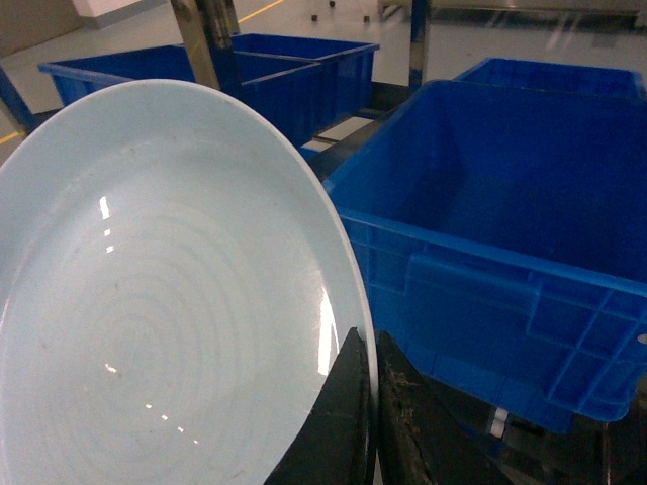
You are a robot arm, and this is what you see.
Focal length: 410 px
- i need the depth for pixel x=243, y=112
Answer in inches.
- Around 4.2 inches.
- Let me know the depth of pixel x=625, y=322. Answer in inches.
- That's 11.8 inches.
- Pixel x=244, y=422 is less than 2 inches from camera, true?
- No
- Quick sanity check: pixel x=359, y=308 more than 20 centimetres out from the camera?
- No
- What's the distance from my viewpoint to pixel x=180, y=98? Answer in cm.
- Roughly 11.9 centimetres from the viewpoint.
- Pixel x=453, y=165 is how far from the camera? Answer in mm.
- About 726 millimetres.
